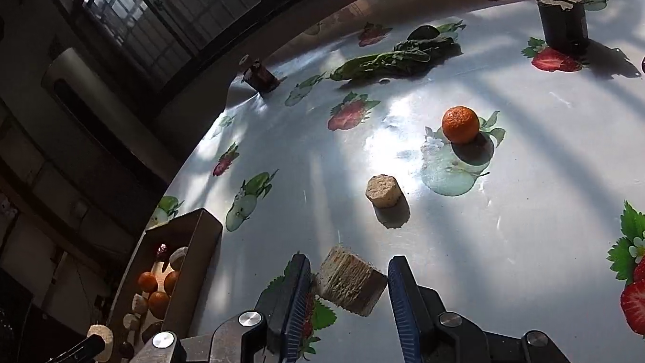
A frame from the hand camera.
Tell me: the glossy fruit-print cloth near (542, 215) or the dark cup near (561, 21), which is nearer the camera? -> The glossy fruit-print cloth is closer to the camera.
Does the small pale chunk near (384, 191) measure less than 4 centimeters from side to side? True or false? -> True.
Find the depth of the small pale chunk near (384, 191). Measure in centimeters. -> Estimated at 22.5 centimeters.
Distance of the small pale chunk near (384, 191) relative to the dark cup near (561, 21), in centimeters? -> Straight line: 26.5 centimeters.
